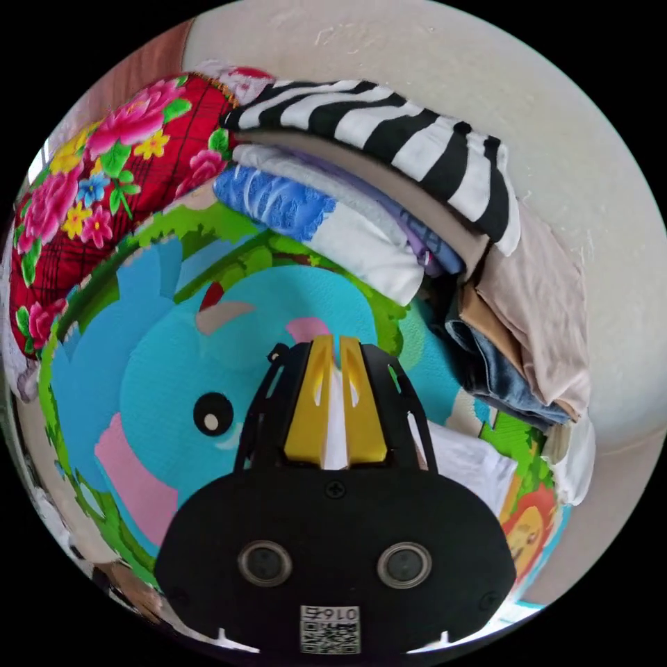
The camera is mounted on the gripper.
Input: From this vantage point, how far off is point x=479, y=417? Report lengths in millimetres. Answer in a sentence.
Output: Point x=479, y=417 appears at a camera distance of 310 millimetres.
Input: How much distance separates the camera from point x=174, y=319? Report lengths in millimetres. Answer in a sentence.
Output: The estimated depth of point x=174, y=319 from the camera is 264 millimetres.
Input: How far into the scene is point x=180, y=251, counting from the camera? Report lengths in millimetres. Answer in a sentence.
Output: Point x=180, y=251 is at a depth of 304 millimetres.
